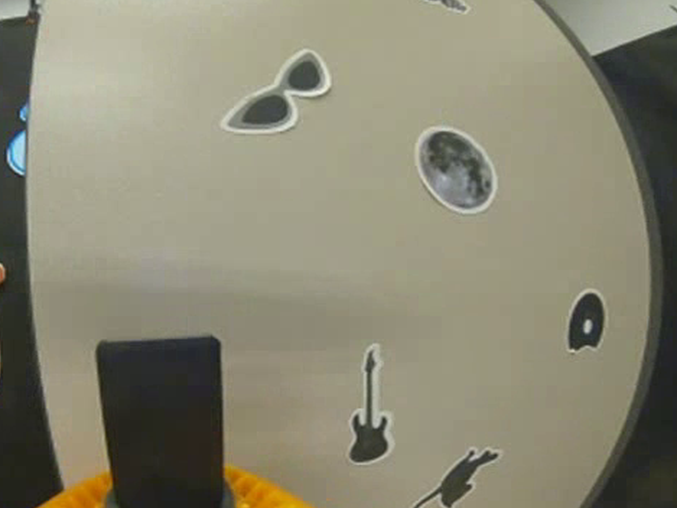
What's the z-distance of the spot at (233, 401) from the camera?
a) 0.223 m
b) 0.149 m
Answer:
b)
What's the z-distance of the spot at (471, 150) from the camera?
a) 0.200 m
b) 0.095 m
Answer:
a)
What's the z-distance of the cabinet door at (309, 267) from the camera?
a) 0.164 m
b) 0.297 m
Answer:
a)
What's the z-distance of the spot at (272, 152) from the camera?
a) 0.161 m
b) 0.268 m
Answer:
a)
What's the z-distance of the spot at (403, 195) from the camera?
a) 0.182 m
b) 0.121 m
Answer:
a)
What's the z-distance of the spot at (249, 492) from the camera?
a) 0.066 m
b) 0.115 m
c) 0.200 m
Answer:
b)
